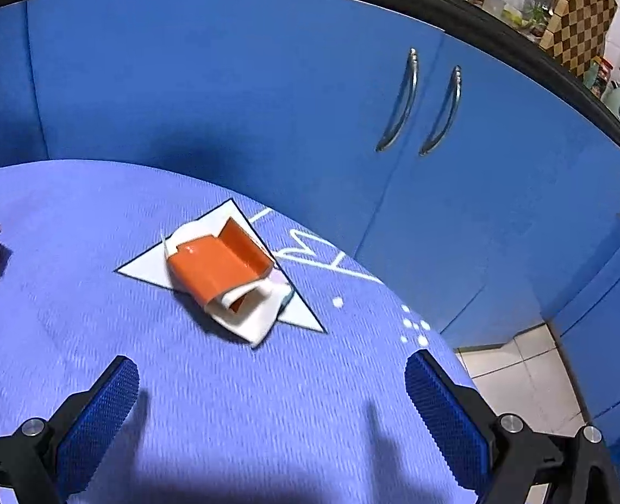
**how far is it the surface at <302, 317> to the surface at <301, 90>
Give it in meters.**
My estimate is 0.200m.

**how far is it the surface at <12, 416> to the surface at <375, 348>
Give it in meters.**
My estimate is 0.183m.

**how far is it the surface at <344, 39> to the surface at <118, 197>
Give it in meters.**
My estimate is 0.218m.

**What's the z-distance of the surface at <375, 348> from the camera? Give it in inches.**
6.6in or so.

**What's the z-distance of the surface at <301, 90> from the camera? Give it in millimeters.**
It's about 269mm away.

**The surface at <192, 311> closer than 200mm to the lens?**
yep

